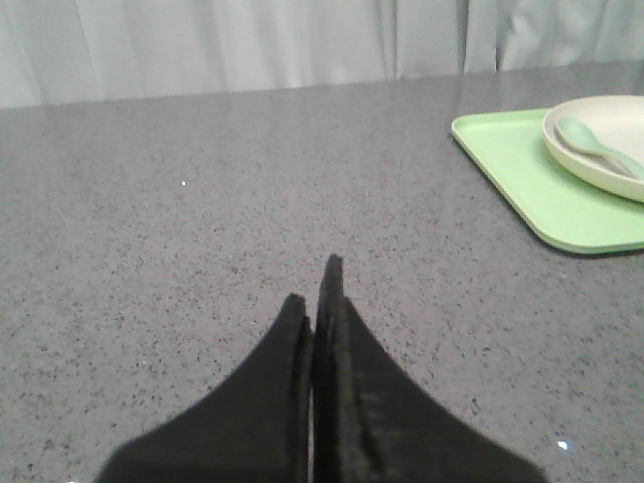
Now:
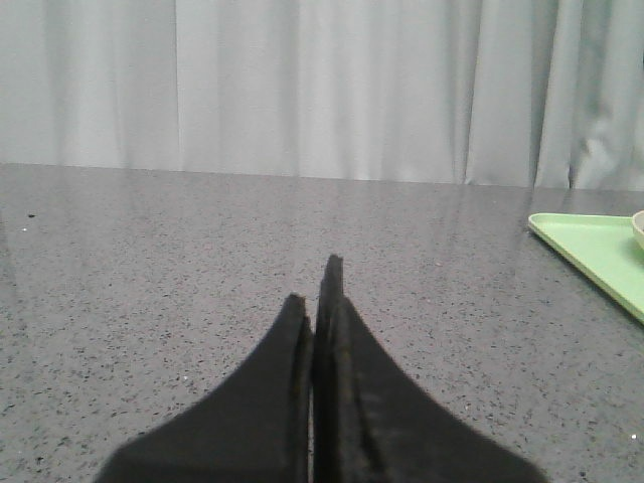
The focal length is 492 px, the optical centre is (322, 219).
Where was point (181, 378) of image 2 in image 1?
[140, 363]
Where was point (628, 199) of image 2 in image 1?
[551, 78]
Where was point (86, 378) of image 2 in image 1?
[54, 378]
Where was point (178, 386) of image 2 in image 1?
[139, 372]
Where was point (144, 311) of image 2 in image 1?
[95, 294]
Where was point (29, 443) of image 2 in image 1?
[18, 451]
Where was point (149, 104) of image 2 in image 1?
[50, 32]
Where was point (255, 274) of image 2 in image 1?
[195, 232]
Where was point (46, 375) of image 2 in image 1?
[18, 380]
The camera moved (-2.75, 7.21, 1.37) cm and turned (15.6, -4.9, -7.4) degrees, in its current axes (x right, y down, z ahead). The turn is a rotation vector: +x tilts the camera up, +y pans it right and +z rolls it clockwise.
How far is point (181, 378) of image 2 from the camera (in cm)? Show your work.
Same point in image 1: (140, 363)
Lens distortion: small
With the camera's turn undone = (140, 363) rotated by (-15.6, 4.9, 7.4) degrees = (141, 492)
Parallax in y = 492 - 378 = 114 px
Pixels from centre = 492 - 219 = 273 px
Depth = (focal length × move down - pixels from centre × move ahead) / parallax = (492 × 7.21 - 273 × 1.37) / 114 = (3547.32 - 374.01) / 114 = 3173.31 / 114 = 27.8 cm
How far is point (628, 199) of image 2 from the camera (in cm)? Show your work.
Same point in image 1: (551, 78)
Lens distortion: small
With the camera's turn undone = (551, 78) rotated by (-15.6, 4.9, 7.4) degrees = (604, 246)
Parallax in y = 246 - 199 = 47 px
Pixels from centre = 246 - 219 = 27 px
Depth = (focal length × move down - pixels from centre × move ahead) / parallax = (492 × 7.21 - 27 × 1.37) / 47 = (3547.32 - 36.99) / 47 = 3510.33 / 47 = 74.7 cm
